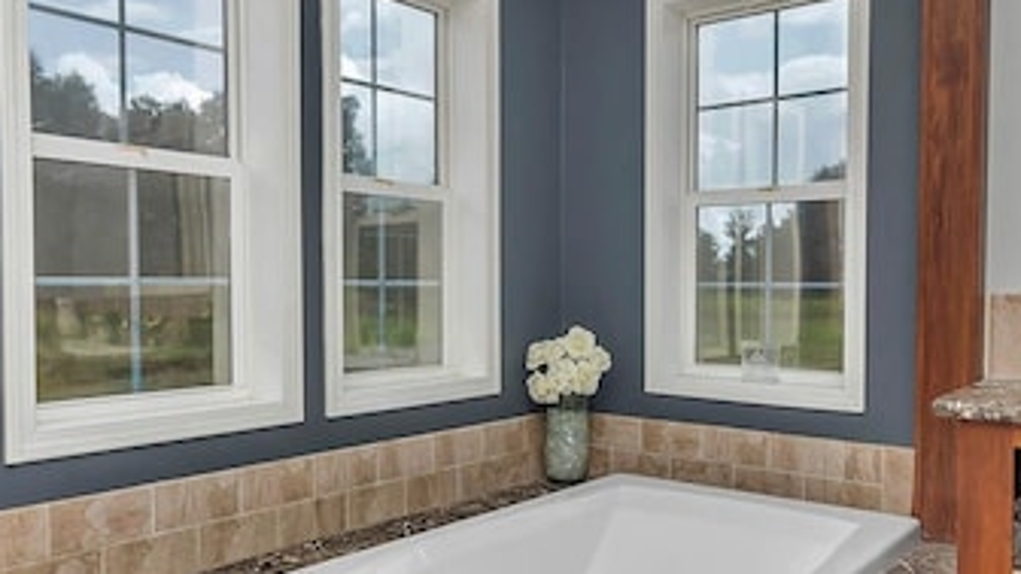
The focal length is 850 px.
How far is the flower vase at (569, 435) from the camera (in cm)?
291.4
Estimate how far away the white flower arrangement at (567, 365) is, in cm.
289.5
